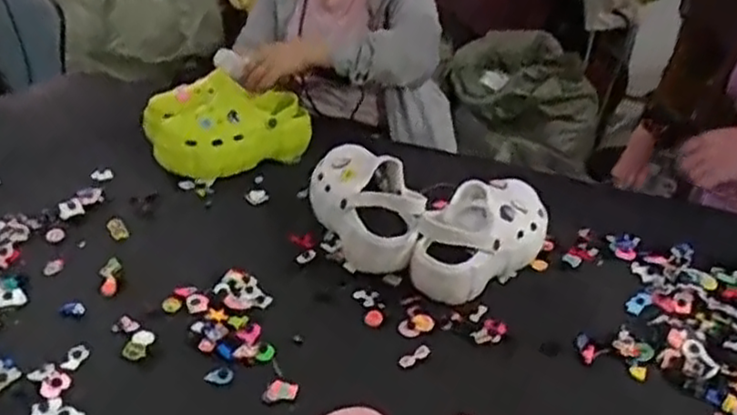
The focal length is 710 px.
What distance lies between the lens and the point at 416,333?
33.68 inches

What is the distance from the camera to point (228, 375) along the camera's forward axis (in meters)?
0.780

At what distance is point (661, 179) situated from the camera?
1.147 metres

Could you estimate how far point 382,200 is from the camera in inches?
35.98

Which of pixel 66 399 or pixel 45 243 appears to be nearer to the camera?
pixel 66 399

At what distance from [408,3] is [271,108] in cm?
31.2

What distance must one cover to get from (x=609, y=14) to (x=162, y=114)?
200.5 cm

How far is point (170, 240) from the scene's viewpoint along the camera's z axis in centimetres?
98.3

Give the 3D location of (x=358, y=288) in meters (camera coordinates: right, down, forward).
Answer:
(-0.013, 0.103, 0.915)

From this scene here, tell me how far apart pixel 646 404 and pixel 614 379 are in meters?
0.046

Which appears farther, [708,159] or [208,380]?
[708,159]

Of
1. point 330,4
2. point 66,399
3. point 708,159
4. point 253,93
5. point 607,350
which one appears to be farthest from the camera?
point 330,4

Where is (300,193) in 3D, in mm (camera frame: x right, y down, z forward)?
(-102, -21, 1070)

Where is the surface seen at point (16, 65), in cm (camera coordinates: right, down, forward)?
(-86.7, -35.1, 176.1)

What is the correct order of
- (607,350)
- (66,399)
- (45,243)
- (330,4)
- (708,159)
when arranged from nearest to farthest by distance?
1. (66,399)
2. (607,350)
3. (45,243)
4. (708,159)
5. (330,4)

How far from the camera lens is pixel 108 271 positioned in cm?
89.5

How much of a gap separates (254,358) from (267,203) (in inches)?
12.98

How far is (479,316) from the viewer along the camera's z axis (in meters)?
0.904

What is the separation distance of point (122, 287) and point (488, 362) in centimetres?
45.4

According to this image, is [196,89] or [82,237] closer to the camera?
[82,237]

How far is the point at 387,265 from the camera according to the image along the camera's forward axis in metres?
0.926

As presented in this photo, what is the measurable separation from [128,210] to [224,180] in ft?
0.542

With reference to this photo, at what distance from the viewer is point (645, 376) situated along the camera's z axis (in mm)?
836
